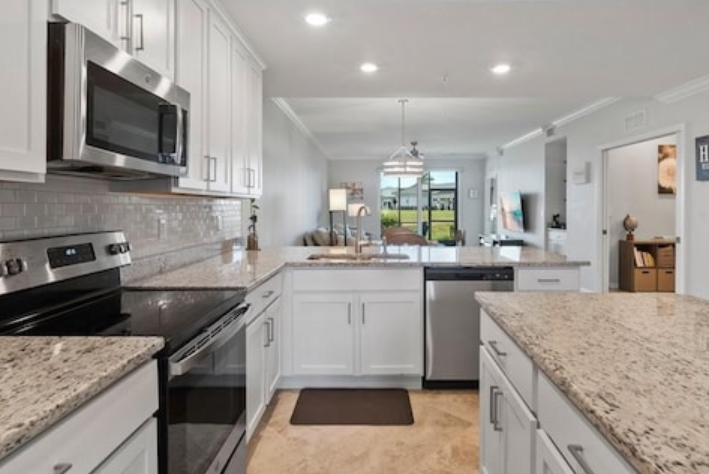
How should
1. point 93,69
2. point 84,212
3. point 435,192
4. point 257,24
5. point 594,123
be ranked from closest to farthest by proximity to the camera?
point 93,69
point 84,212
point 257,24
point 594,123
point 435,192

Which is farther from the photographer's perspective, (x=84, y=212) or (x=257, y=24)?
(x=257, y=24)

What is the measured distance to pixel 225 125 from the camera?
2527 mm

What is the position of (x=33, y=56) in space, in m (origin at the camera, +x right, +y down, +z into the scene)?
(-0.82, -0.47, 1.09)

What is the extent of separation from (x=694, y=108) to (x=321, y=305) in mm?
3918

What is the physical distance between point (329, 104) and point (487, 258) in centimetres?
334

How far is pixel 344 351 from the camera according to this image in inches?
116

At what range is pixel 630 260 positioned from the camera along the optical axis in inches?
222

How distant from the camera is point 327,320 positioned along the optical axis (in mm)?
2939

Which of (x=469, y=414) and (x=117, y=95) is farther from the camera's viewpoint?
(x=469, y=414)

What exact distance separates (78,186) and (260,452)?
5.10 feet

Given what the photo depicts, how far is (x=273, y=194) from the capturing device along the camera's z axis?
496 centimetres

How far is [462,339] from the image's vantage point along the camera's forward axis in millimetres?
2937

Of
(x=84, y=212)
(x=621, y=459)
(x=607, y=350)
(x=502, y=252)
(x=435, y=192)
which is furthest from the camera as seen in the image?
(x=435, y=192)

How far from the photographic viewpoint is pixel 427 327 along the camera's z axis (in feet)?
9.64

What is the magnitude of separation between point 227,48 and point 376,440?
7.85 feet

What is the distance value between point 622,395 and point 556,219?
7131 mm

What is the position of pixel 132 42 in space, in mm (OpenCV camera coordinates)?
(-812, -717, 1550)

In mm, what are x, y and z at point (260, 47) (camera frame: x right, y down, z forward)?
(-651, -1322, 2896)

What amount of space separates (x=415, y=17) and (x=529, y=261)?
1.72 metres

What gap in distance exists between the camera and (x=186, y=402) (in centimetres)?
134

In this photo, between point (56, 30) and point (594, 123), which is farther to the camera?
point (594, 123)

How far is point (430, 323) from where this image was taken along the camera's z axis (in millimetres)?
2932
